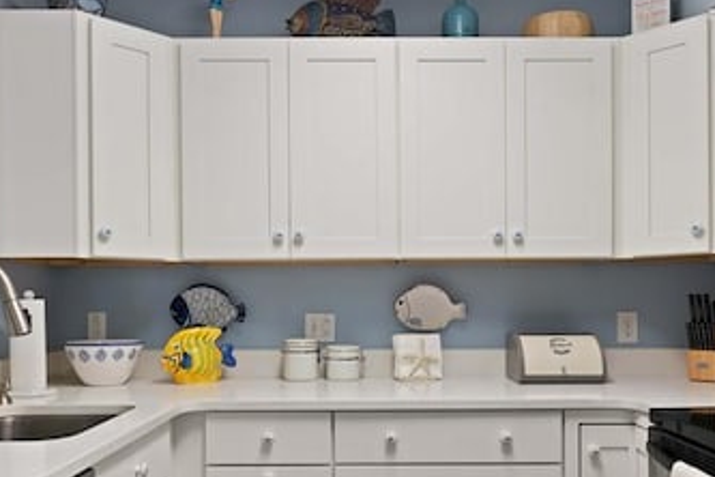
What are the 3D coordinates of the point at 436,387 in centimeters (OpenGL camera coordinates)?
(27, -50, -300)

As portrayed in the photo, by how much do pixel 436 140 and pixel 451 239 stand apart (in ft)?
1.11

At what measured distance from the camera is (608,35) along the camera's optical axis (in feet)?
11.5

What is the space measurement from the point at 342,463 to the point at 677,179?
4.56 ft

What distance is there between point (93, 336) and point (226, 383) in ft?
1.88

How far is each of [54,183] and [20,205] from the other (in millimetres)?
127

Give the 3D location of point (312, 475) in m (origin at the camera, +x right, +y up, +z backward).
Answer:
(-0.13, -0.71, -2.68)

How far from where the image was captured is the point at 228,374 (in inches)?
133

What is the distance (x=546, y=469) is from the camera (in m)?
2.66

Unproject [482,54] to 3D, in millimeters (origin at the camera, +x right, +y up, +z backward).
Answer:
(426, 621, -3150)

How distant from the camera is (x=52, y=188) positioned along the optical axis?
290 cm

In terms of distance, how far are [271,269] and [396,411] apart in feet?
3.11

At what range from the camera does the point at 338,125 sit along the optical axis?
315cm

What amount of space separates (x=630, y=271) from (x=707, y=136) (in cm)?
72

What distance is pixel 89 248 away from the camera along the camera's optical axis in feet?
9.54

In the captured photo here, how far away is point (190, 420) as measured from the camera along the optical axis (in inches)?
107

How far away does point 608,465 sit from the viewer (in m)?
2.64

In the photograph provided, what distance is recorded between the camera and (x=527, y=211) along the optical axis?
123 inches

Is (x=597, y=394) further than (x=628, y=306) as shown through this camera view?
No

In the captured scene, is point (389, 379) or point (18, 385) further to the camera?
point (389, 379)
